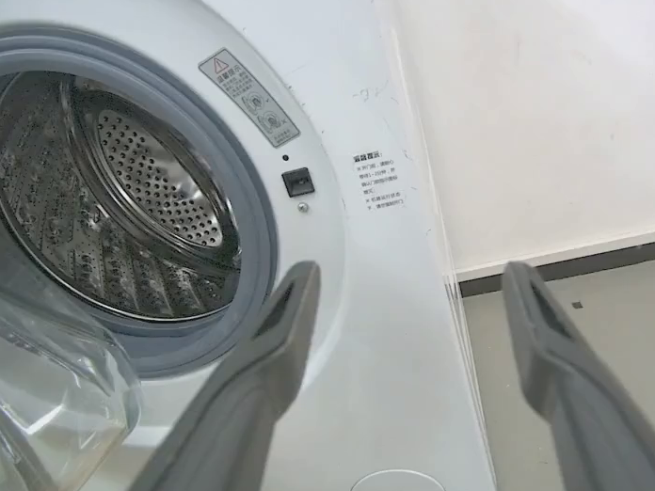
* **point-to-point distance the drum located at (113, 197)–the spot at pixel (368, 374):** 61.5 cm.
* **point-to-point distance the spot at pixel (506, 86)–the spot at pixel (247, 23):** 59.2 cm.
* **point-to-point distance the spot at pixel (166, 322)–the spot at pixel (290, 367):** 51.1 cm.
